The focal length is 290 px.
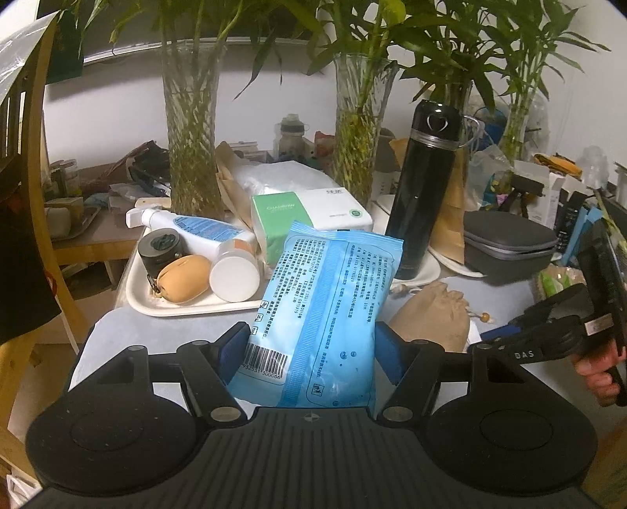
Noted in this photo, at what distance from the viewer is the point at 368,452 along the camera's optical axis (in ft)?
0.156

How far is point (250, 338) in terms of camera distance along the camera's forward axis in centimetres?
14.5

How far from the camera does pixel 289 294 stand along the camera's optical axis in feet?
0.519

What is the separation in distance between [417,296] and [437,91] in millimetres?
424

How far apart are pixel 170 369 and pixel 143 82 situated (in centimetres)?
96.3

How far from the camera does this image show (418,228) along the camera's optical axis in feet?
1.177

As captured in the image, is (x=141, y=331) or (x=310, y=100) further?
(x=310, y=100)

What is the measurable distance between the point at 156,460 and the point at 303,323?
111mm

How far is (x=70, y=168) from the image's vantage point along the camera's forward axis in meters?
0.619

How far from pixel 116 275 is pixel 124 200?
0.670ft

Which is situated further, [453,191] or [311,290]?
[453,191]

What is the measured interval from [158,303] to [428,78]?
23.37 inches

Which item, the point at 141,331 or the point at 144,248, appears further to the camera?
the point at 144,248

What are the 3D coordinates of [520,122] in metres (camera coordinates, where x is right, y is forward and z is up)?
(0.528, 0.524, 0.347)

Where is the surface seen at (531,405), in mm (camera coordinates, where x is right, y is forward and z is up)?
(57, 51, -37)

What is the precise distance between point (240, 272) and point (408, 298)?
0.692ft

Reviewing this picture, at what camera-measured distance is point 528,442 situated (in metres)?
0.040

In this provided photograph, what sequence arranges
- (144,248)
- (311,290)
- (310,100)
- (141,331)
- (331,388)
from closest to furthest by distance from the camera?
1. (331,388)
2. (311,290)
3. (141,331)
4. (144,248)
5. (310,100)

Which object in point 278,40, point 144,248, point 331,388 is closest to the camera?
point 331,388

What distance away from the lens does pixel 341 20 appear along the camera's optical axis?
338 millimetres

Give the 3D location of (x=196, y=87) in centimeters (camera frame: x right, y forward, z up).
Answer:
(-15.6, 32.5, 23.9)

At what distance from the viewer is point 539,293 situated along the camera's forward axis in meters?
0.368

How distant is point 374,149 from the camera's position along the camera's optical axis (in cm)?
43.8
